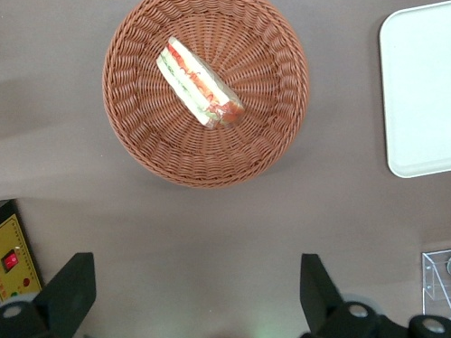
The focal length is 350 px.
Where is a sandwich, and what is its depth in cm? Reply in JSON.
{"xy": [199, 95], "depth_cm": 44.3}
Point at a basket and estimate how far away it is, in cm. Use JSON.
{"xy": [138, 119], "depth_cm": 54.4}
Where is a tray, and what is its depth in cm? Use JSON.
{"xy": [450, 88], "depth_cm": 54.8}
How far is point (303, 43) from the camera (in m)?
0.53
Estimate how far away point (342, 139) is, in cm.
57.4
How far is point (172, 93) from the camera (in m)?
0.54
